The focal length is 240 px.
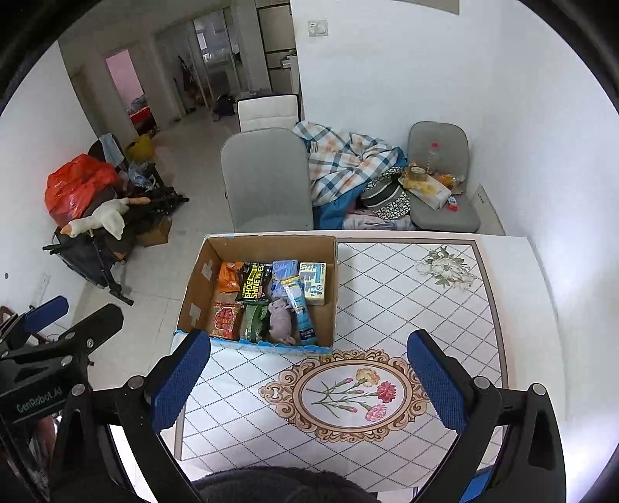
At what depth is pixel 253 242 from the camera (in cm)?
57.0

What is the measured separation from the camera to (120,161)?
1.591 meters

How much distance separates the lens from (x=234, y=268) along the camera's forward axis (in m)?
0.582

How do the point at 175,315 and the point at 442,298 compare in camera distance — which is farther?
the point at 175,315

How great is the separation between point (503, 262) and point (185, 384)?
32.48 inches

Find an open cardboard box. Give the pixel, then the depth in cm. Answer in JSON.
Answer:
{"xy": [194, 286], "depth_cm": 51.8}

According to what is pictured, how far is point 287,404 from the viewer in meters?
0.440

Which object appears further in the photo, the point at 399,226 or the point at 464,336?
the point at 399,226

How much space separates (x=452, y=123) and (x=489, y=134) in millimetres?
221

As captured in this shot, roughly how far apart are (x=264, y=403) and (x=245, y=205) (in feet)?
2.806

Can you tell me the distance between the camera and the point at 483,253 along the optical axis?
1.930 feet

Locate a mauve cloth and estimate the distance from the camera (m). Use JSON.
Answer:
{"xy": [281, 319], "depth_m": 0.501}

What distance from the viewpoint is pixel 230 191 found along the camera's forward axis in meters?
0.999

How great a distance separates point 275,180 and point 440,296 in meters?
0.771

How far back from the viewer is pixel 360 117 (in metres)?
1.058

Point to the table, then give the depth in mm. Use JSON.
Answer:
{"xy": [406, 302], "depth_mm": 541}

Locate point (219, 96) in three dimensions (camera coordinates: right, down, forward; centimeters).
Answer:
(-149.7, -285.7, 315.6)

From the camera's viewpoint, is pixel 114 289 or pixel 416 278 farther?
pixel 114 289

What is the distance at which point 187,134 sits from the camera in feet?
9.724

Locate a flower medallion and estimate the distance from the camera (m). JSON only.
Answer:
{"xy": [348, 391], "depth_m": 0.445}

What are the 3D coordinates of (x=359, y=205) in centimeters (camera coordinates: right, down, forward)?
(28.2, -30.7, 123.1)
